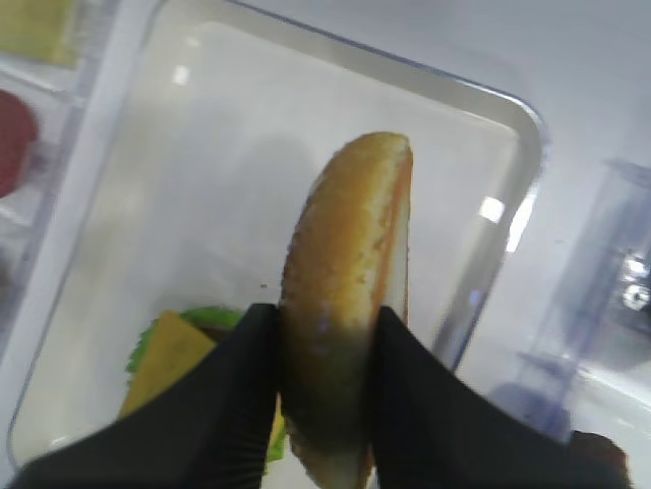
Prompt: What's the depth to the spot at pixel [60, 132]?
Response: 376 millimetres

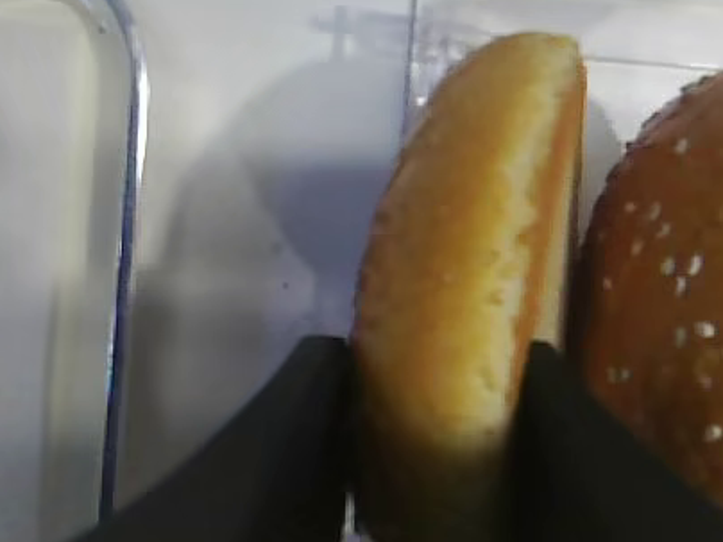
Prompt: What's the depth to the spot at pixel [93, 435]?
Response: 198 millimetres

